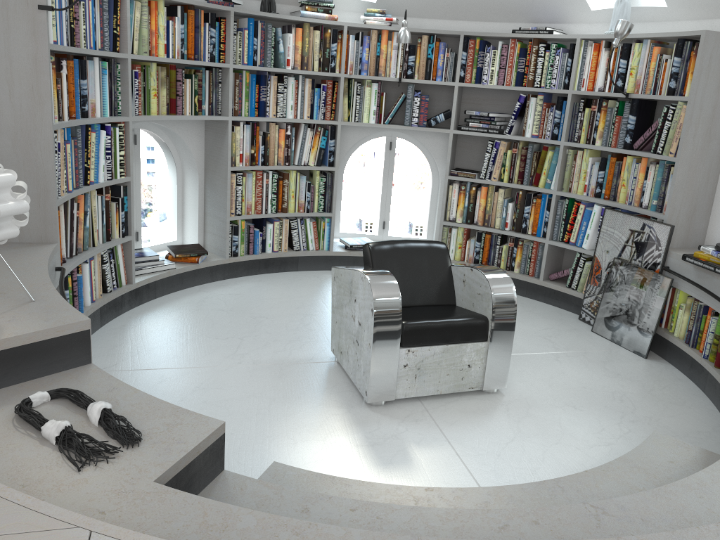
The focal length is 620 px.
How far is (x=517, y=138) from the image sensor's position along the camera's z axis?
494cm

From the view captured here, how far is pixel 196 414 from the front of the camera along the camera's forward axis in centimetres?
200

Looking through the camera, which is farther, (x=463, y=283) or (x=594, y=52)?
(x=594, y=52)

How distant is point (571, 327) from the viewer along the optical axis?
4.52 meters

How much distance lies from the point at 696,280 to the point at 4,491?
12.3ft

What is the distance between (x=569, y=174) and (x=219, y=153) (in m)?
2.70

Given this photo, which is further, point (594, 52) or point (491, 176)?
point (491, 176)

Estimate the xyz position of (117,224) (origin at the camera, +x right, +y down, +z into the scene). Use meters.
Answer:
(-1.56, -0.17, 4.01)

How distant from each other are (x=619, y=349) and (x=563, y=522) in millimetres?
2551

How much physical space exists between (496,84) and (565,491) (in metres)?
3.49

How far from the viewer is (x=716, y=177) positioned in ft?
13.4

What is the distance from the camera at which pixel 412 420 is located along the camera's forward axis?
307cm

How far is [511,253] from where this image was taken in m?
5.19

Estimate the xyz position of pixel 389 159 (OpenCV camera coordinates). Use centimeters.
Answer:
(27, -84, 570)

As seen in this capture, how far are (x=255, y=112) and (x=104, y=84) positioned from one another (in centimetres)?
137

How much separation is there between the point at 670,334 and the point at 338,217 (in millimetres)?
2987

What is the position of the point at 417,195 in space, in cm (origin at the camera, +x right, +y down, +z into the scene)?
(293, -284, 3187)

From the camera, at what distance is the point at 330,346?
3867 mm

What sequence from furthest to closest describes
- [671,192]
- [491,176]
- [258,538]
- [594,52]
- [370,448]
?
[491,176] → [594,52] → [671,192] → [370,448] → [258,538]

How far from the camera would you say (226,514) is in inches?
61.1

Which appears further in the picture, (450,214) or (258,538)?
(450,214)

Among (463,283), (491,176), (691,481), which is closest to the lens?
(691,481)

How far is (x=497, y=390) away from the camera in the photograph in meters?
3.45
